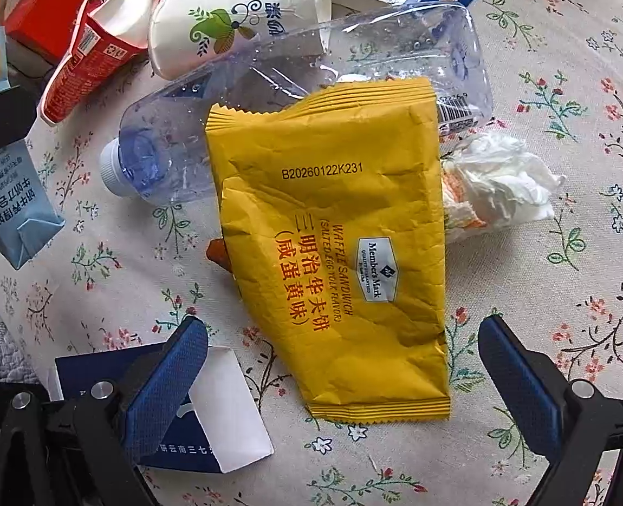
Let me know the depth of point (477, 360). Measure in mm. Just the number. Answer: 120
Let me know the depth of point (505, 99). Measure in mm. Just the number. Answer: 126
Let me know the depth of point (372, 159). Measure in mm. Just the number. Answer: 96
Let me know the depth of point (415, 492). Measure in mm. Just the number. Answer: 121
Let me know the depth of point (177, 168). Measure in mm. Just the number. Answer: 137
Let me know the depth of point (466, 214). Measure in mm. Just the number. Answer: 97
